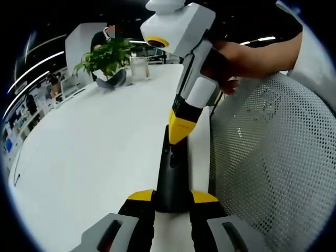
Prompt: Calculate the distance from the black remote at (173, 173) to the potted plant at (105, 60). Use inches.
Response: The distance is about 24.5 inches.

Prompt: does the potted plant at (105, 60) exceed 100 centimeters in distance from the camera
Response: No

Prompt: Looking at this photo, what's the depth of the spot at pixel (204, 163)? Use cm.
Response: Close to 15.9 centimeters.

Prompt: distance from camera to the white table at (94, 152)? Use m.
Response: Looks like 0.171 meters.

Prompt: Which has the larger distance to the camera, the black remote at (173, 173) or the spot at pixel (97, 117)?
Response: I think the spot at pixel (97, 117).

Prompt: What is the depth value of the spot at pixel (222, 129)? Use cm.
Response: That's 18.9 centimeters.

